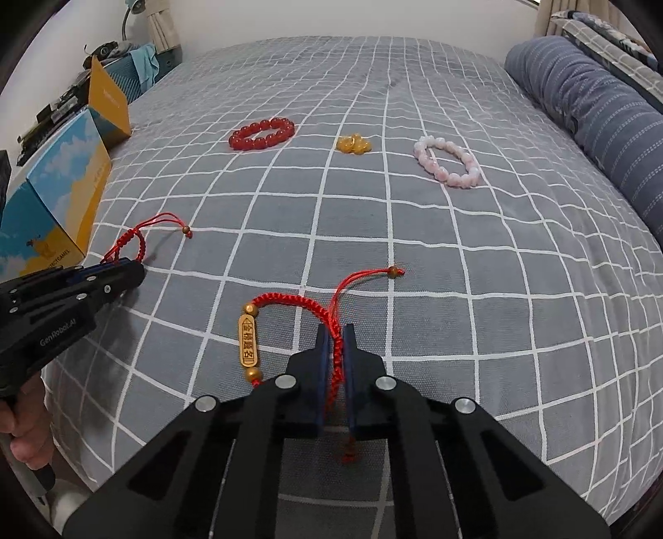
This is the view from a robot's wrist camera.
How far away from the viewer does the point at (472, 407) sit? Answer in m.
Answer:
0.062 meters
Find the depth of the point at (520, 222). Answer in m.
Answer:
0.171 meters
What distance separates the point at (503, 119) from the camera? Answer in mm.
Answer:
341 millimeters
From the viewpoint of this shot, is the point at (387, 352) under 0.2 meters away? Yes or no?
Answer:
Yes
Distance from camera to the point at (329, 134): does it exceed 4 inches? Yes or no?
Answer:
Yes
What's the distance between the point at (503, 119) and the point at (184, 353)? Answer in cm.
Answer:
55.9 centimeters
